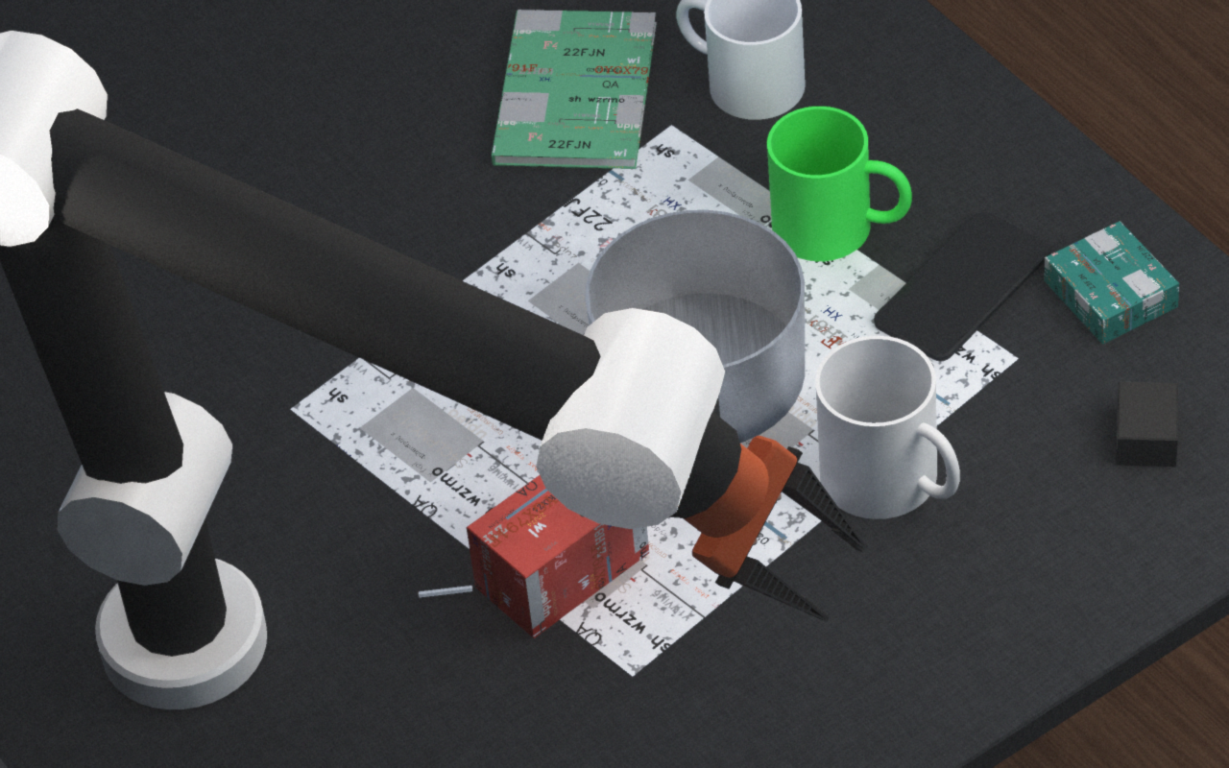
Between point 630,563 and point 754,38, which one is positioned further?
point 754,38

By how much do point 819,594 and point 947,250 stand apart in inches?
14.11

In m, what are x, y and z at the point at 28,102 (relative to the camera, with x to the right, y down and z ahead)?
(-0.377, -0.181, 2.520)

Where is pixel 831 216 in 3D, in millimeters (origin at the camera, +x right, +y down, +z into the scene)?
(173, -134, 3126)

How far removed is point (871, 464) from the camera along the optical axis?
9.630 feet

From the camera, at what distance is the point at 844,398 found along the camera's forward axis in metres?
3.000

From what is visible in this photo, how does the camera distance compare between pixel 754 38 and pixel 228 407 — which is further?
pixel 754 38

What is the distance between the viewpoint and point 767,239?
3066 mm

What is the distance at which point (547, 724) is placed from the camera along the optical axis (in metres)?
2.878

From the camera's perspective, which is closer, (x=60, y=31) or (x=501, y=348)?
(x=501, y=348)

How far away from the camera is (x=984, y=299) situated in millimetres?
3114

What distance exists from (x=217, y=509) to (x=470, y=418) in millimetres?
212

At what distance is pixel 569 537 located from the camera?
9.505ft

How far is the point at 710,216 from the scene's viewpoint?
121.24 inches

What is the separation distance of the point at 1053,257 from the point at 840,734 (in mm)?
476

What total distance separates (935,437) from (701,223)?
0.969 ft

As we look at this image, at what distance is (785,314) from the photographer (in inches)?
122.26

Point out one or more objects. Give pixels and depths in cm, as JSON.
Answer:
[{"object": "box", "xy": [546, 556], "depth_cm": 288.7}]
